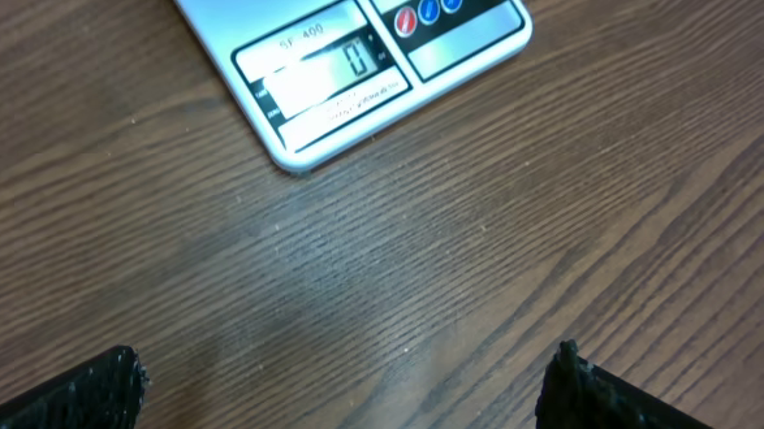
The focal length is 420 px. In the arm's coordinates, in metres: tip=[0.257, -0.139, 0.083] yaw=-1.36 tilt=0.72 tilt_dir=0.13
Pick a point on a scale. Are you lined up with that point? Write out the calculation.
Scale: pixel (337, 56)
Going straight down, the gripper lands at: (331, 354)
Offset right in the image ≈ -0.001 m
Offset up in the image ≈ 0.134 m
Image right, in the arm's axes = (cos(yaw), sin(yaw)) = (cos(-1.36), sin(-1.36)) = (0.209, -0.978)
Image up, in the arm's axes = (-sin(yaw), cos(yaw)) = (0.978, 0.209)
Move = offset right × image right + offset up × image up = -0.001 × (0.209, -0.978) + 0.134 × (0.978, 0.209) = (0.131, 0.029) m
Goal = tip + move = (0.257, -0.139) + (0.131, 0.029) = (0.388, -0.110) m
Length of the move = √(0.131² + 0.029²) = 0.134 m
Lined up (within 0.02 m)? 0.134 ≥ 0.02, so no
